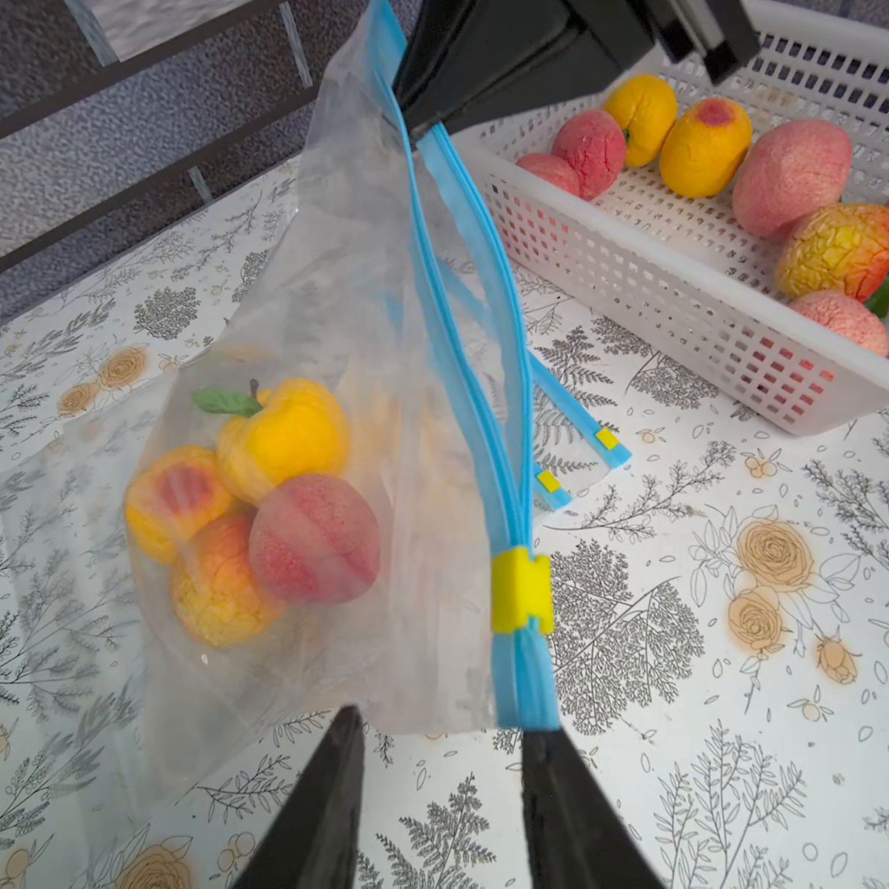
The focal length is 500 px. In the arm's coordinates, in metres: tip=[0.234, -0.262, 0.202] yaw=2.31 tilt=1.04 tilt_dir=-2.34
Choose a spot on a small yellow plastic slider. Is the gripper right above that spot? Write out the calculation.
Small yellow plastic slider: at (520, 575)
Going straight down, the gripper lands at: (476, 760)
Gap right in the image ≈ 0.017 m
Gap up in the image ≈ 0.023 m
Image right, in the arm's axes = (cos(yaw), sin(yaw)) = (cos(2.31), sin(2.31)) = (-0.674, 0.739)
Image up, in the arm's axes = (-sin(yaw), cos(yaw)) = (-0.739, -0.674)
Move = gap right × image right + gap up × image up = 0.017 × (-0.674, 0.739) + 0.023 × (-0.739, -0.674) = (-0.028, -0.003) m
Target = tip + move = (0.234, -0.262) + (-0.028, -0.003) = (0.206, -0.265) m
Length of the move = √((-0.028)² + (-0.003)²) = 0.028 m
Lined up (within 0.02 m)? 0.028 ≥ 0.02, so no
